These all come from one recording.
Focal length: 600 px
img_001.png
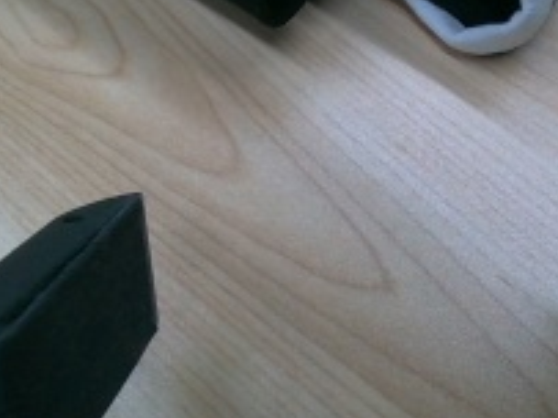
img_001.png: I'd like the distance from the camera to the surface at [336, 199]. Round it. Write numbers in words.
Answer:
Twelve centimetres
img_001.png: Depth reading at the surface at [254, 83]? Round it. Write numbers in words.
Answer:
Fourteen centimetres
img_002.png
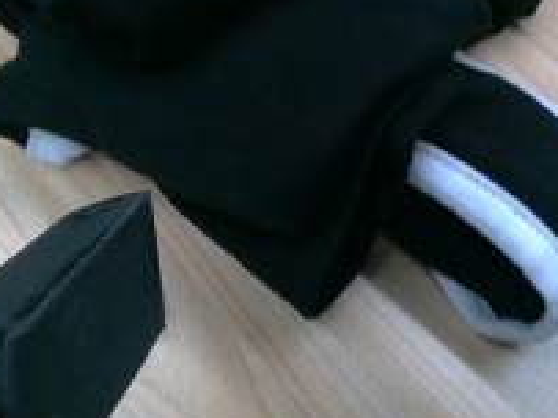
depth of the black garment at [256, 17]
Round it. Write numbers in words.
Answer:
Thirteen centimetres
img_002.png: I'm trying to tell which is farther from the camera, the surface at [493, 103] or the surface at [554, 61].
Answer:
The surface at [554, 61]
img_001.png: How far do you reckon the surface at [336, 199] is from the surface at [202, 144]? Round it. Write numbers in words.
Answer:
Three centimetres
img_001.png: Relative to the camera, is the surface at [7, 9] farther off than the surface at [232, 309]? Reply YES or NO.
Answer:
YES
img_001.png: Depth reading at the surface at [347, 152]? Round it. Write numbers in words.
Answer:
Thirteen centimetres
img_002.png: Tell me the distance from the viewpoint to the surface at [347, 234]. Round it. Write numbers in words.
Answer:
Thirteen centimetres
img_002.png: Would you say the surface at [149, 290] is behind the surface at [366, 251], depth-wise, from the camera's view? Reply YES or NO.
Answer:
NO
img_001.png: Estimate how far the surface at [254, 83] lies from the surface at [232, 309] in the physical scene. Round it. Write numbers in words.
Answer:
Five centimetres
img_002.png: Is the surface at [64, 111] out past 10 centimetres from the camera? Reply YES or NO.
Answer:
YES
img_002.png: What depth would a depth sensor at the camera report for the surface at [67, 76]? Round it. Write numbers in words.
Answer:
Fourteen centimetres
